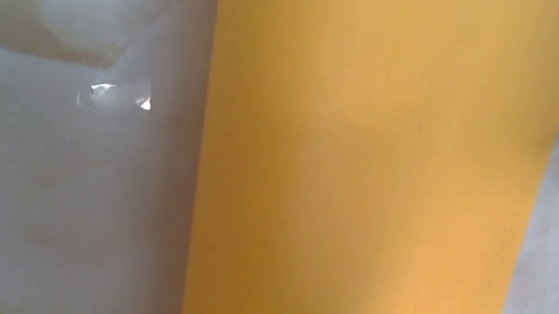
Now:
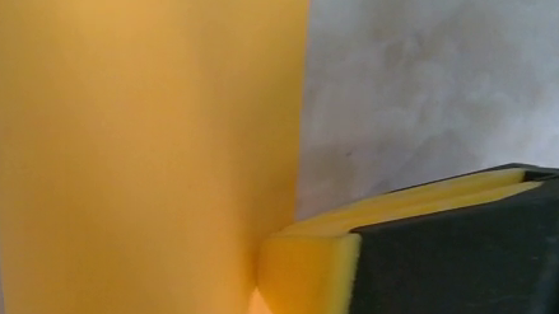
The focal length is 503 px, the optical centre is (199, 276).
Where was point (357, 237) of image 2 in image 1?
moved
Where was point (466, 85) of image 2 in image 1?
out of view
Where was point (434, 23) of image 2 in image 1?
out of view
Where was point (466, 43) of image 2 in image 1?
out of view
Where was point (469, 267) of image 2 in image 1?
out of view
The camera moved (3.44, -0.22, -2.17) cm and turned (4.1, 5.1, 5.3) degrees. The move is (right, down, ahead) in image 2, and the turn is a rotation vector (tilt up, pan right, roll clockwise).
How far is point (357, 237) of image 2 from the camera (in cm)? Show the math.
Match in image 1: it moved, so can't triangulate
Depth by eye: about 8.8 cm
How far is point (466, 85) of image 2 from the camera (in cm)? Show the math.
Match in image 1: out of view, so can't triangulate
Depth by eye: about 16.7 cm
